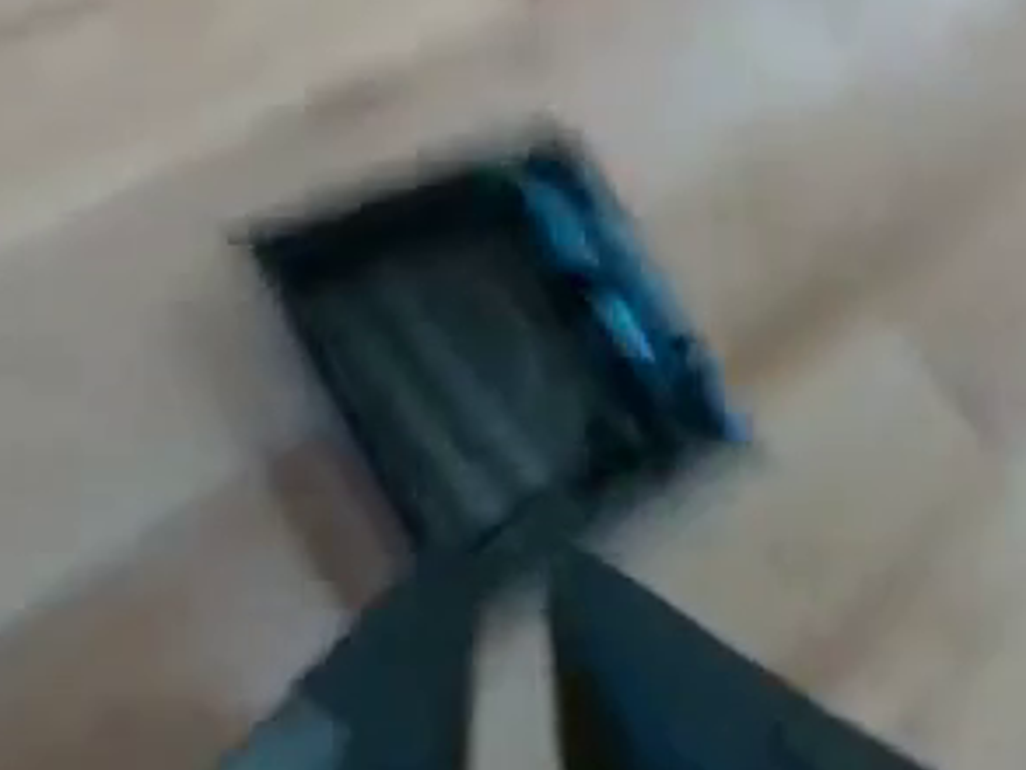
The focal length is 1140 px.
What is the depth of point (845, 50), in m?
0.26
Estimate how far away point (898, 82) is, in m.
0.26
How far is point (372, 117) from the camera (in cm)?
19.6
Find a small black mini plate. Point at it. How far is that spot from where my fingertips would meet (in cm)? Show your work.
Where the fingertips would meet: pixel (530, 608), depth ≈ 11.0 cm
Small black mini plate: pixel (505, 351), depth ≈ 16.9 cm
Forward = object depth - fingertip depth = 16.9 - 11.0 = 5.9 cm
Right of the fingertips ≈ 0.2 cm
Down from the fingertips ≈ -2.8 cm
Straight-line distance = √(forward² + right² + down²) = √(5.9² + 0.2² + (-2.8)²) = 6.5 cm
